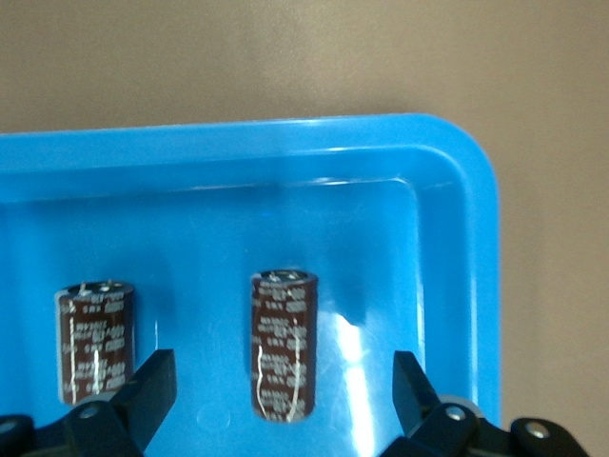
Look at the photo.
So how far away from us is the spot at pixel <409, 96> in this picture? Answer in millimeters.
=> Roughly 178 mm
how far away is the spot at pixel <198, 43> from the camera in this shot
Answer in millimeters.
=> Roughly 168 mm
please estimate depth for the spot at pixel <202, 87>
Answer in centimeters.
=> Roughly 17.0 cm
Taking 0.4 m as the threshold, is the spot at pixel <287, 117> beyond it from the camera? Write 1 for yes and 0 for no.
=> 0
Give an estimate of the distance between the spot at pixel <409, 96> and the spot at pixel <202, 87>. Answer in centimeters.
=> Roughly 9.8 cm
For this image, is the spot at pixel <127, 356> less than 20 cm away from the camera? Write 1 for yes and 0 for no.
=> 1
